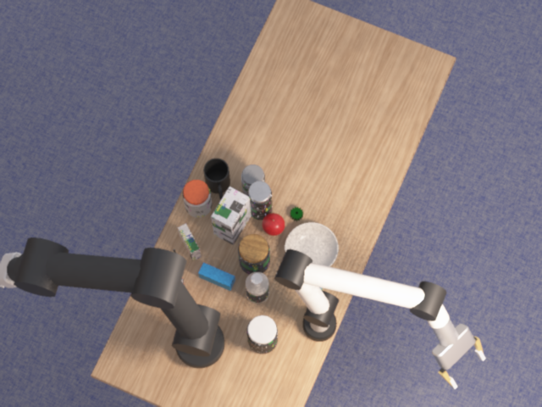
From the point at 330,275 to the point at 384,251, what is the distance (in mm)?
1313

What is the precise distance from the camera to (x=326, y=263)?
3.58 m

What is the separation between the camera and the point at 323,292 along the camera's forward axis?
10.987ft

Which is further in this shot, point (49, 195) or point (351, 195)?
point (49, 195)

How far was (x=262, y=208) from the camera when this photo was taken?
3542mm

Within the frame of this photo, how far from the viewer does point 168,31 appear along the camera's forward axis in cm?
470.4

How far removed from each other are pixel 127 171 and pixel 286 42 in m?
0.96

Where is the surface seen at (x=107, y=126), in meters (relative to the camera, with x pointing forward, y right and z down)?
(4.584, -0.573, -0.269)

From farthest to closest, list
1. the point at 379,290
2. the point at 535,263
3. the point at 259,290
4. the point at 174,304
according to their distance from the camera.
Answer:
the point at 535,263 → the point at 259,290 → the point at 379,290 → the point at 174,304

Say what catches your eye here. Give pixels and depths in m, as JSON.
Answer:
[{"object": "bottle", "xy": [257, 287], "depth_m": 3.453}, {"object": "mug", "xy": [217, 175], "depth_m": 3.682}]

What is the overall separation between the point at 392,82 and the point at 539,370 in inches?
45.64

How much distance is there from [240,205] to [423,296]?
58.9cm

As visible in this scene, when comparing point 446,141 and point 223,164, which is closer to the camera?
point 223,164

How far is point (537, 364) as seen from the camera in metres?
4.29

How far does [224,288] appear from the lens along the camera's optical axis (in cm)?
357.5

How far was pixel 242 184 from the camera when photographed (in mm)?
3608

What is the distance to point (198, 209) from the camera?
357.1cm

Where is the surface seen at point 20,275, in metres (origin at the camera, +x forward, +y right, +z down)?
(3.021, -0.580, 0.168)
